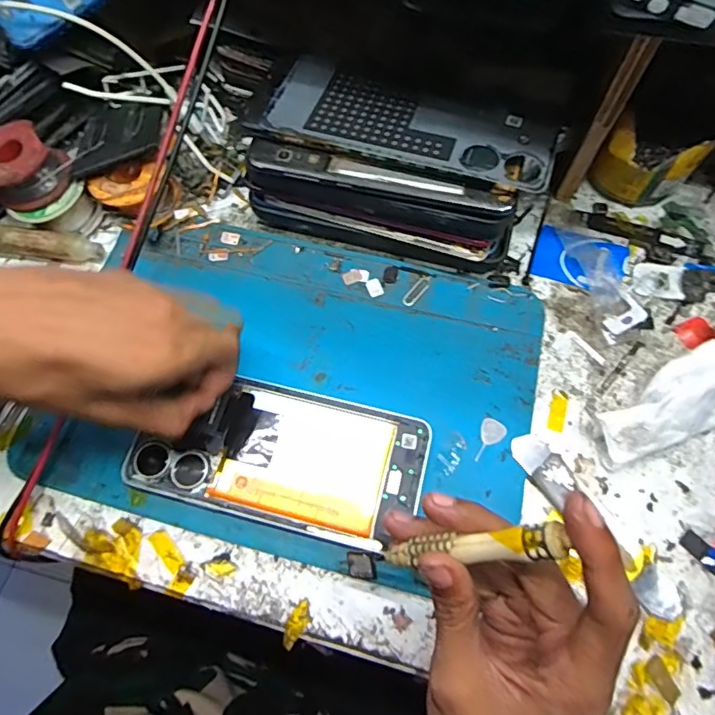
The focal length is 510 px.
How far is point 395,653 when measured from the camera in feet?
0.865

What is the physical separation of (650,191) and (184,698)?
0.520 metres

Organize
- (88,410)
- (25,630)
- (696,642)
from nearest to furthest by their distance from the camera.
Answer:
(88,410), (696,642), (25,630)

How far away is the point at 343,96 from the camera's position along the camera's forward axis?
0.303 m

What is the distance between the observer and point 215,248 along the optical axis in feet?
1.174

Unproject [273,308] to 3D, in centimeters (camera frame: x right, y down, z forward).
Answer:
(-5.6, -3.2, 34.0)

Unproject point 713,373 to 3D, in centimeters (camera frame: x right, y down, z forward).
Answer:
(20.2, 0.9, 29.0)

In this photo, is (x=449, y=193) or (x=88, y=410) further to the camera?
(x=449, y=193)

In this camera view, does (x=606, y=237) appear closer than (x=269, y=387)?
No

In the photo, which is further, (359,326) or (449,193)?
(359,326)

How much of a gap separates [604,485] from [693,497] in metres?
0.050

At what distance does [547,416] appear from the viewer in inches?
12.26

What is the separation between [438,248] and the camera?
32.0 centimetres

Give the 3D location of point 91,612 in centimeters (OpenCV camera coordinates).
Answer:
(-30.3, 29.1, 58.4)

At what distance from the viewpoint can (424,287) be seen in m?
0.343

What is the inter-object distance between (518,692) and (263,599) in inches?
5.36

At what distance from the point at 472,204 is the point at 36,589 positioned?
132.0 centimetres

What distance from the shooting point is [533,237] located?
359 mm

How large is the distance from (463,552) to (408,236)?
0.632 feet

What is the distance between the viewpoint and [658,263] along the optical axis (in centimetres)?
34.8

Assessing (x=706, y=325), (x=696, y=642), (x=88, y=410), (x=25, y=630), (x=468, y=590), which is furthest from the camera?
(x=25, y=630)

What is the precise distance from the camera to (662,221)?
361 millimetres

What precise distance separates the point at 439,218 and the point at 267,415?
15.2cm
